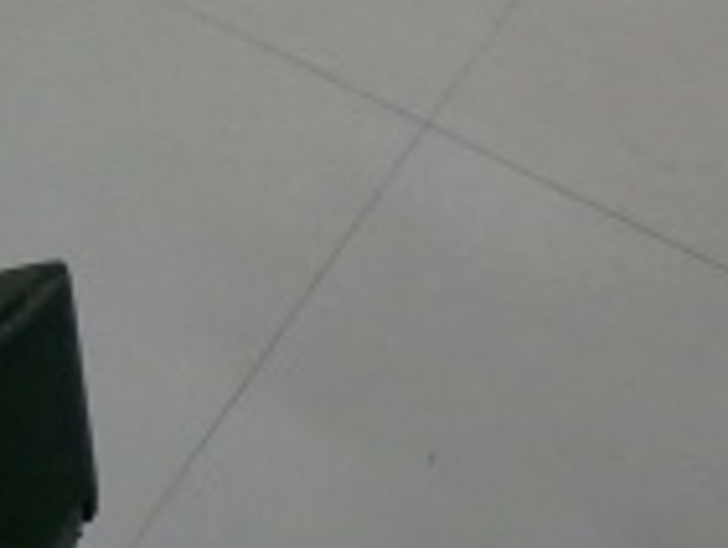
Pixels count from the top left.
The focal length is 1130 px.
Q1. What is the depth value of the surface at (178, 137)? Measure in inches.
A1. 8.5

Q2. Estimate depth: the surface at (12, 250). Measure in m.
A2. 0.215

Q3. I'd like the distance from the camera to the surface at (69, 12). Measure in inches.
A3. 9.2

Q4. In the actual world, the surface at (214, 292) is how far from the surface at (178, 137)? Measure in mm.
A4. 33

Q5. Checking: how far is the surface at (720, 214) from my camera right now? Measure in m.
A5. 0.180

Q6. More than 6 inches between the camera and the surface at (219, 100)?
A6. Yes

